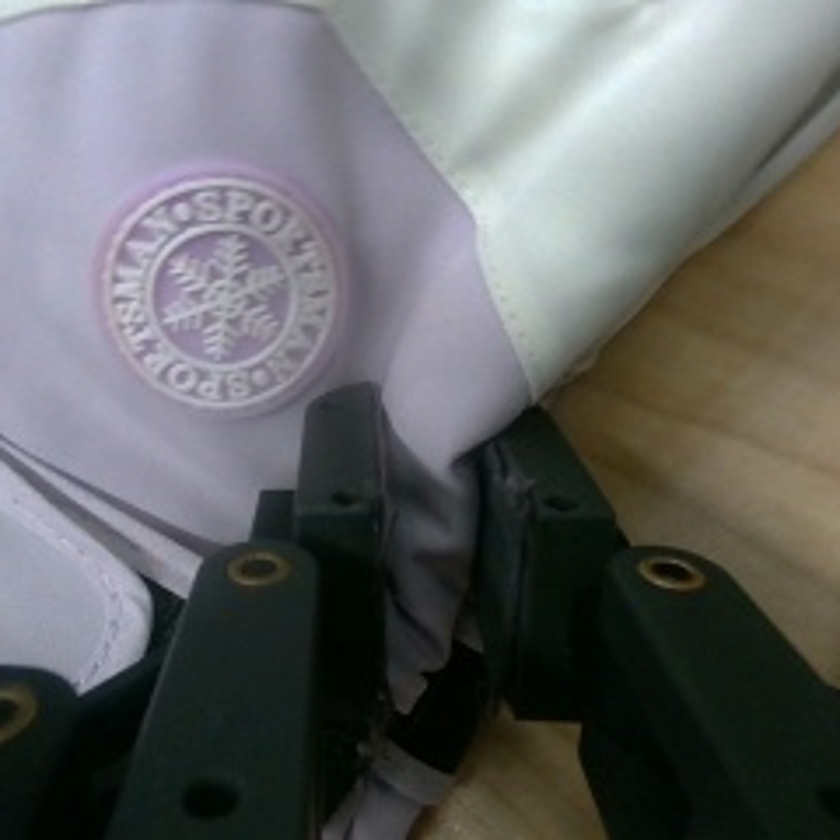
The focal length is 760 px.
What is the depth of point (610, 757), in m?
0.071
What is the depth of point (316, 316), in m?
0.092
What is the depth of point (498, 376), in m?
0.090
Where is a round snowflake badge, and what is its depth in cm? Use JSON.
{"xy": [218, 274], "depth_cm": 8.9}
